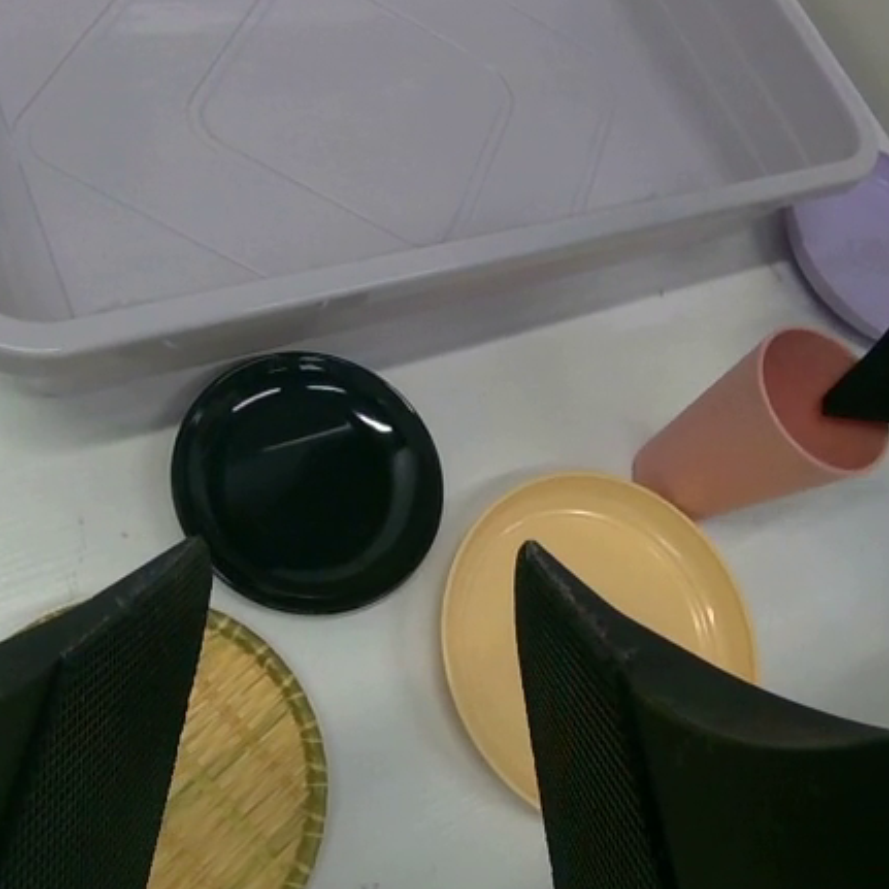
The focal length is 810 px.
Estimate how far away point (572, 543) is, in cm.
48.5
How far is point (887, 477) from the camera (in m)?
0.593
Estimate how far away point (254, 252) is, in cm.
49.4
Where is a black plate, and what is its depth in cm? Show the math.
Position in the image: (304, 473)
Edge pixels: (210, 385), (402, 578)
Size in pixels = sqrt((402 - 210)^2 + (578 - 385)^2) = 272 px
Actual size ≈ 14.7 cm
Distance from the camera = focal length * actual size / size in pixels = 810 * 14.7 / 272 = 43.8 cm
